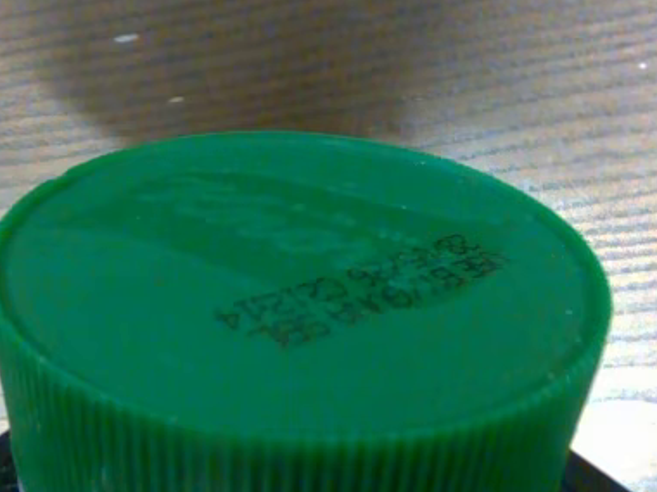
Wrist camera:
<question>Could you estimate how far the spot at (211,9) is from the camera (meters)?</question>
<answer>About 0.124 metres.</answer>
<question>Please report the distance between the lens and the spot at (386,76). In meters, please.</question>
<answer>About 0.131 metres.</answer>
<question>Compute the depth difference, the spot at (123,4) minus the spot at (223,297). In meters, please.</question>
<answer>About 0.058 metres.</answer>
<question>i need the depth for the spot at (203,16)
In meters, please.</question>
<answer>About 0.124 metres.</answer>
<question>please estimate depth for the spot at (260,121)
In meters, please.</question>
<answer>About 0.134 metres.</answer>
